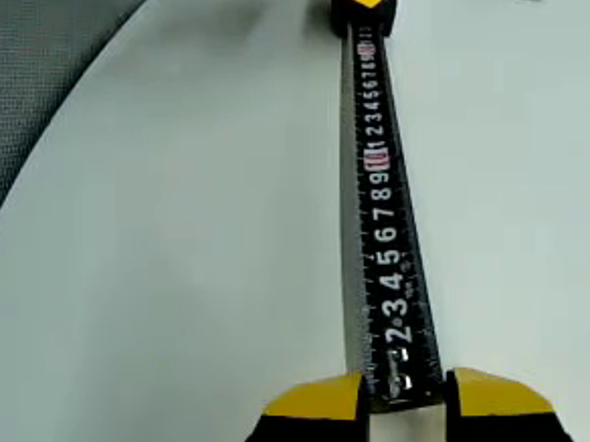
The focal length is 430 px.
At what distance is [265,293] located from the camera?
0.545 ft

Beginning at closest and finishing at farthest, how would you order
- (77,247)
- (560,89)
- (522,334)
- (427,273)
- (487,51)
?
(522,334) → (427,273) → (77,247) → (560,89) → (487,51)

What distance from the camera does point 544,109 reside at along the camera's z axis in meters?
0.207

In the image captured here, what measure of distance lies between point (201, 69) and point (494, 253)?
8.63 inches

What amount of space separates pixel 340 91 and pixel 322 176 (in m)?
0.068

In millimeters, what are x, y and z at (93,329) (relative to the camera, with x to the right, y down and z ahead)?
(-88, 47, 166)

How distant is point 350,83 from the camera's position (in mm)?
225

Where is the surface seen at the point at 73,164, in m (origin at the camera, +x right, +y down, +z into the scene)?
(-0.136, -0.029, 0.233)

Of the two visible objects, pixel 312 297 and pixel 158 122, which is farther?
pixel 158 122

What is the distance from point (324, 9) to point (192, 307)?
0.255m

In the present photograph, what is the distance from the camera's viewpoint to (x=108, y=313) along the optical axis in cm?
17.0

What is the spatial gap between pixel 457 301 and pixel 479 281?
0.51 inches

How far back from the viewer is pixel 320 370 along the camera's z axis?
0.473 ft

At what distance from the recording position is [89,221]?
0.666 ft

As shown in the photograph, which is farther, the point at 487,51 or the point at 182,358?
the point at 487,51

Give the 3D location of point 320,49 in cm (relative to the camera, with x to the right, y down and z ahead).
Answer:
(1.3, -11.4, 27.1)

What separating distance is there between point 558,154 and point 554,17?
181mm

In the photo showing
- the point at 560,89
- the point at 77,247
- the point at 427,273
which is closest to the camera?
the point at 427,273

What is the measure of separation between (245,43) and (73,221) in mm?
172

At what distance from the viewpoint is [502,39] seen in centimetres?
25.9

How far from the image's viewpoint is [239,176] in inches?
8.14

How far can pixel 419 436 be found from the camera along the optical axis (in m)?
0.122

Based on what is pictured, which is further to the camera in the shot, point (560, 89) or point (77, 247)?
point (560, 89)
